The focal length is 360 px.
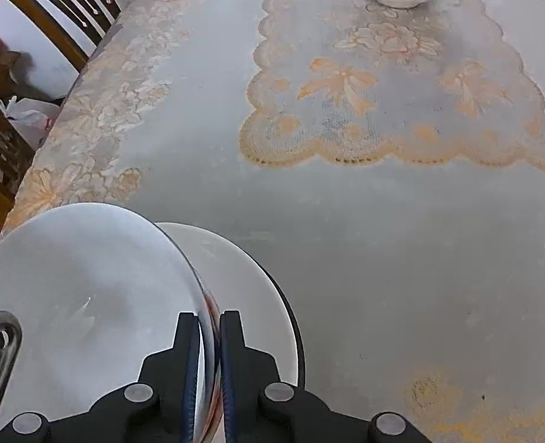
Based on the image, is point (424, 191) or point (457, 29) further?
point (457, 29)

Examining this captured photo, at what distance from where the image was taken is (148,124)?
33.1 cm

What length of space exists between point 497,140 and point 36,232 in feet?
1.063

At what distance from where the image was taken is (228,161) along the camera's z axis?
11.32 inches

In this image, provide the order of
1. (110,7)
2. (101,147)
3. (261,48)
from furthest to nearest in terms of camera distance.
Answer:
(110,7) → (261,48) → (101,147)

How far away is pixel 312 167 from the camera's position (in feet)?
0.887

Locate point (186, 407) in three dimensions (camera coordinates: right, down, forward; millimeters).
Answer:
(-18, 42, 72)

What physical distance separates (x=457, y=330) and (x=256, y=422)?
173 mm

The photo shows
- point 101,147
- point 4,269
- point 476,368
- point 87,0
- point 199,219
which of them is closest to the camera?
point 4,269

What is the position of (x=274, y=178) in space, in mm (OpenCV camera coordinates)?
(2, -32, 271)

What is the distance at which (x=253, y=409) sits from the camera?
0.236ft

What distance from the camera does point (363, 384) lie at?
7.47 inches

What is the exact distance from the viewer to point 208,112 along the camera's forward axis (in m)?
0.323

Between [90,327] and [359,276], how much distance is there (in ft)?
0.523

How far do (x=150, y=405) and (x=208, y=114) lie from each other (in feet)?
0.956

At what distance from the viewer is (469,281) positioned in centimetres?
20.7

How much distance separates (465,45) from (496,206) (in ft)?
0.667

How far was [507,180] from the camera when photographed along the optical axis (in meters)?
0.235

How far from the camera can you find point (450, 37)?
0.326 metres

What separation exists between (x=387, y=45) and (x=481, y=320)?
10.84 inches

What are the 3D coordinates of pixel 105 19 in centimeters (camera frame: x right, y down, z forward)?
(-47.6, -62.2, 87.7)

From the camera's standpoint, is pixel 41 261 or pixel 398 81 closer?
pixel 41 261

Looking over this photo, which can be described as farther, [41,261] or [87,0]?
[87,0]
